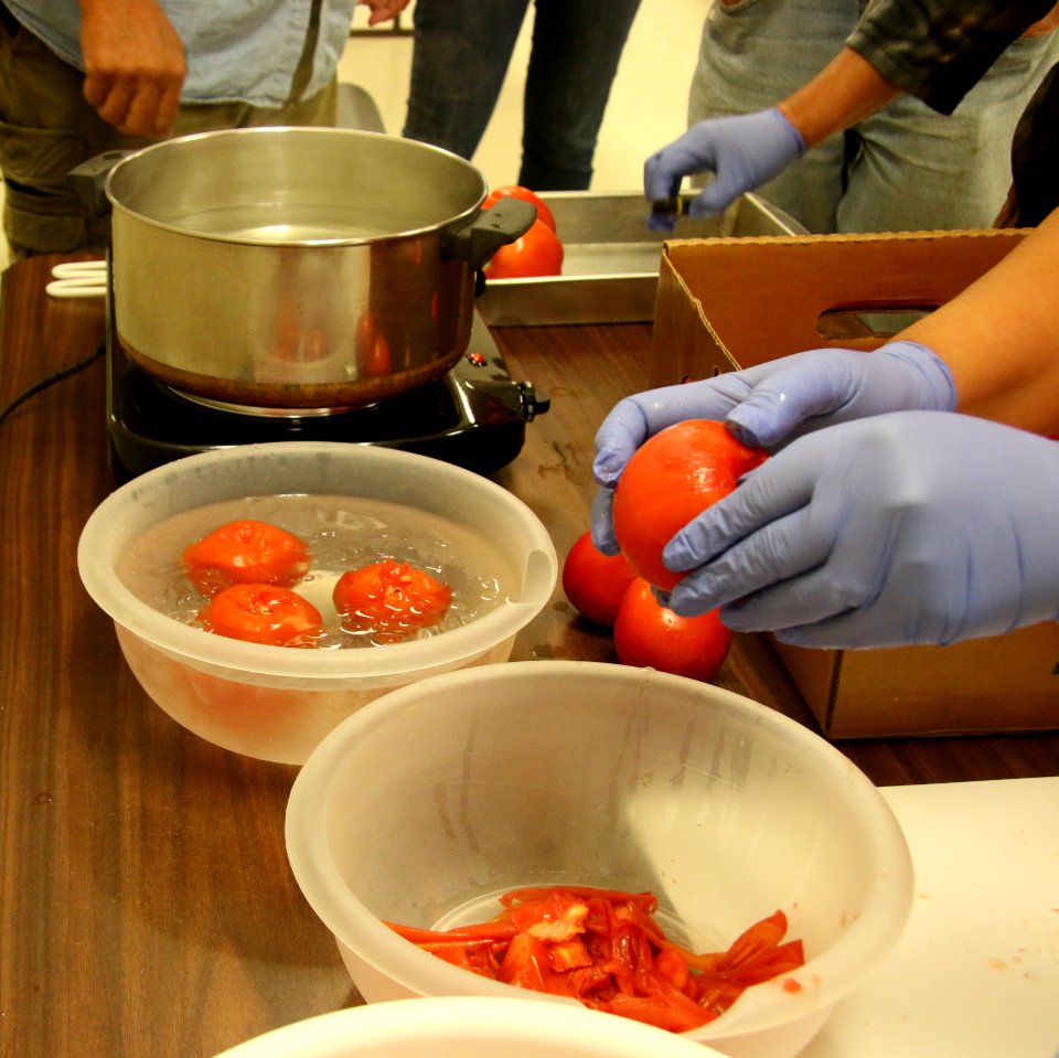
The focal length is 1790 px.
### Say whether the clear plastic bowl seen at (286, 676) sits closer to the lens than the point at (220, 50) does.
(A) No
(B) Yes
(B) Yes

### how far is the electric hot plate seen at (404, 419) from the metal tray seen at (612, 259) in real life
(A) 0.25 meters
(B) 0.51 meters
(B) 0.51 meters

### From this vantage point, how far off is the purple latex glove seen at (773, 405)?
(A) 1.79 meters
(B) 0.50 meters
(C) 0.95 meters
(C) 0.95 meters

